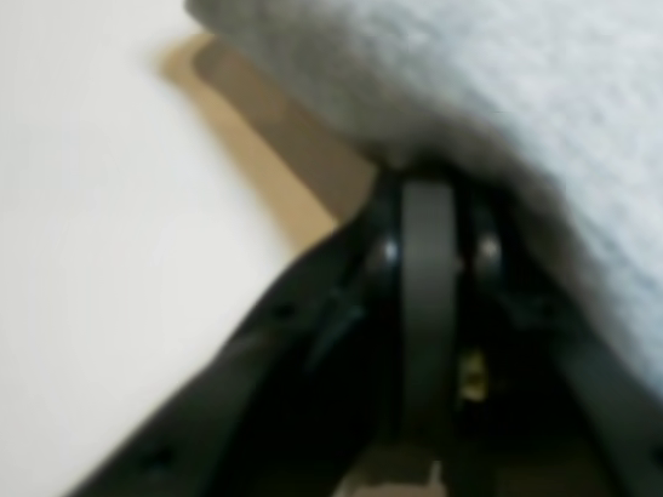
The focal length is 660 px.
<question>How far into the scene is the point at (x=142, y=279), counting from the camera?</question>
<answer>Depth: 14.4 cm.</answer>
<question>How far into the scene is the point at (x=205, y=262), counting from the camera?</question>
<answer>Depth: 14.3 cm.</answer>
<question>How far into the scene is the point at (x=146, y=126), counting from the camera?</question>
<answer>Depth: 15.1 cm.</answer>
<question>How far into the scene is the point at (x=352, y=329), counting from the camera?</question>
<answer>Depth: 9.1 cm.</answer>
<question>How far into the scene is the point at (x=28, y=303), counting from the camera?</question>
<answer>Depth: 14.5 cm.</answer>
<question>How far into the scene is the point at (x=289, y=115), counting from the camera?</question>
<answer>Depth: 14.9 cm.</answer>
